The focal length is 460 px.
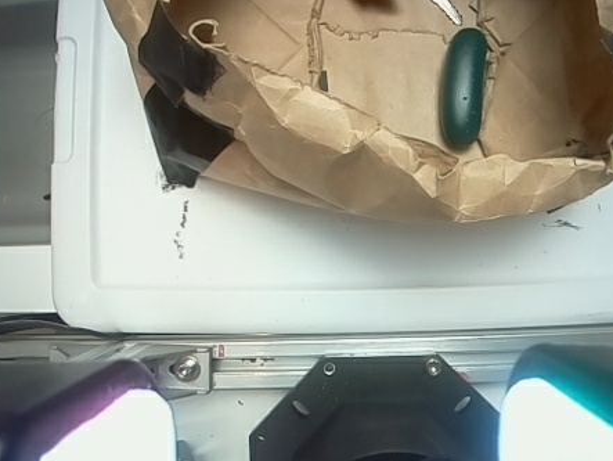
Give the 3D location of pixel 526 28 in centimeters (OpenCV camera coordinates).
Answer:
(14.0, -12.9, 27.8)

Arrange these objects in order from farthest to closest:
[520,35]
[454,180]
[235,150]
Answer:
[520,35] → [235,150] → [454,180]

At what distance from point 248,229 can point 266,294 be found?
0.04m

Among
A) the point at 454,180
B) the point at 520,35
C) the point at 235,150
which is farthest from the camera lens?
the point at 520,35

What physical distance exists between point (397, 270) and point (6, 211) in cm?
25.5

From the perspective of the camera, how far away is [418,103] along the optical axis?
28.0 cm

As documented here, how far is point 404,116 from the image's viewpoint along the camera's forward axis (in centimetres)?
28.0

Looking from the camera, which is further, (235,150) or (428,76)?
(428,76)

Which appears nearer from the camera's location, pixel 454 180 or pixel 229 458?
pixel 454 180

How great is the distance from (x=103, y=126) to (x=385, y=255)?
0.20 metres

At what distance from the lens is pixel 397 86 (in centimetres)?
28.2

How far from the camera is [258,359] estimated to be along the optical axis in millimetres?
277

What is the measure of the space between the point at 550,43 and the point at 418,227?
145 millimetres

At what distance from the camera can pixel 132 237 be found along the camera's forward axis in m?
0.29

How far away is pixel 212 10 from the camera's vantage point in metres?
0.29

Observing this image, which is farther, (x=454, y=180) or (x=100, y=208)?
(x=100, y=208)

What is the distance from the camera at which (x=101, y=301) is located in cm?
28.3

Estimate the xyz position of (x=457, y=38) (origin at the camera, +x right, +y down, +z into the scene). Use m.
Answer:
(0.091, -0.117, 0.269)

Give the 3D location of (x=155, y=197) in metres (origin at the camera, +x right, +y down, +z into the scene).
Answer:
(-0.094, -0.021, 0.286)

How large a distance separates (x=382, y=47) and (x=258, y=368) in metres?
0.21

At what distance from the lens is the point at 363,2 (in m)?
0.29

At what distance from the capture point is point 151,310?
282 mm

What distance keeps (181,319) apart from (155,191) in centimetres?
8.0
